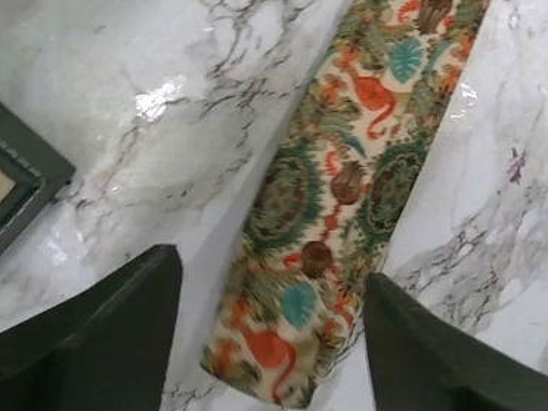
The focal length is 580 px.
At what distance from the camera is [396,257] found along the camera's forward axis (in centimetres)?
23.9

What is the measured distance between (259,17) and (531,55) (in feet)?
0.363

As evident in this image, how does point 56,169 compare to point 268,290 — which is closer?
point 56,169

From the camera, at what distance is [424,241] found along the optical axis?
0.239 m

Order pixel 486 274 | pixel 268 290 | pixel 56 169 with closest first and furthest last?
pixel 56 169 < pixel 268 290 < pixel 486 274

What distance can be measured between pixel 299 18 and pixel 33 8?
0.098m

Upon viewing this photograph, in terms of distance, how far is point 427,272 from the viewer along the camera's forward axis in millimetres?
242

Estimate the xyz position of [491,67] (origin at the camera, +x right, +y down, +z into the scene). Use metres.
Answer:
(0.087, -0.055, 0.231)

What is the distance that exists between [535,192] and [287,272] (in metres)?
0.112

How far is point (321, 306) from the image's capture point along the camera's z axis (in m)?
0.219

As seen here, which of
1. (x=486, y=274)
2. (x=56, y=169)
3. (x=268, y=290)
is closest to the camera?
(x=56, y=169)

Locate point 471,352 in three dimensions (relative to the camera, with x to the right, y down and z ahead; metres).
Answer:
(0.033, 0.024, 0.095)

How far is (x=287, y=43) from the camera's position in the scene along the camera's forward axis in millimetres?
222

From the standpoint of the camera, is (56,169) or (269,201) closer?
(56,169)

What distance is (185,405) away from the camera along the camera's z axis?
23.9cm

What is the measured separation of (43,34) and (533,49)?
19.0cm

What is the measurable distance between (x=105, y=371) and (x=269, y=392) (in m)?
0.131

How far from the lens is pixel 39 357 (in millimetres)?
80

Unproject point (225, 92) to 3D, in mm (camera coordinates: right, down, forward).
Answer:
(-19, -43, 223)

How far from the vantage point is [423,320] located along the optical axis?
0.373 ft

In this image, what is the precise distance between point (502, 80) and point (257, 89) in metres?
0.099

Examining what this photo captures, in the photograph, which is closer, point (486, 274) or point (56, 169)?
point (56, 169)

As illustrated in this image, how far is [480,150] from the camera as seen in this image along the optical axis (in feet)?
0.774
